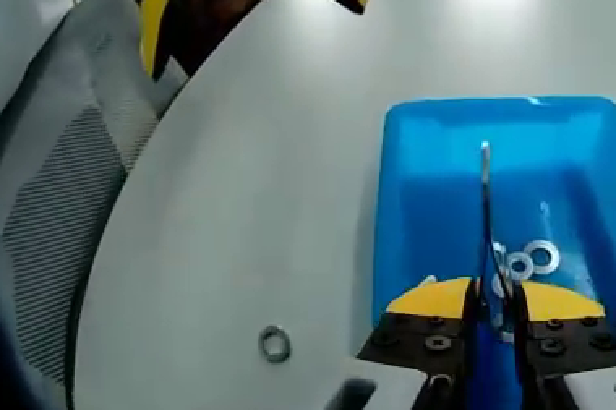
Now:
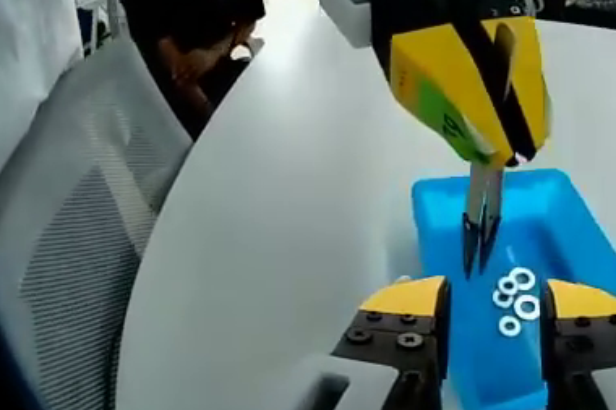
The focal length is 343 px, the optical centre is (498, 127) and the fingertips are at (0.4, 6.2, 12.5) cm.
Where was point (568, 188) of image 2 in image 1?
out of view
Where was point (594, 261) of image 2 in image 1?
out of view
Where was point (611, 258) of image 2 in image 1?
out of view
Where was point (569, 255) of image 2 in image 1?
[609, 216]
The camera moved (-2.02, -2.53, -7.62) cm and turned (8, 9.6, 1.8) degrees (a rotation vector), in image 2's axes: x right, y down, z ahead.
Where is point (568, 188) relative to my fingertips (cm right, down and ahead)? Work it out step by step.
In image 1: out of view, so can't triangulate
Depth by eye ≈ 26.4 cm
Right of the camera ≈ 5.5 cm
Down from the camera ≈ 4.8 cm
From the fingertips = (right, down, depth) - fingertips = (5.5, 4.8, 26.4) - (0.4, 6.2, 12.5) = (5.1, -1.4, 13.9) cm
If I closed now, would that point be between the fingertips? no
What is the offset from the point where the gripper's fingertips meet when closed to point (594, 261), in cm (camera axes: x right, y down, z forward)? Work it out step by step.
In image 1: out of view, so can't triangulate
Depth by eye ≈ 22.4 cm
Right of the camera ≈ 6.8 cm
Down from the camera ≈ 9.5 cm
From the fingertips = (right, down, depth) - fingertips = (6.8, 9.5, 22.4) - (0.4, 6.2, 12.5) = (6.4, 3.3, 9.9) cm
If I closed now, would that point be between the fingertips? no
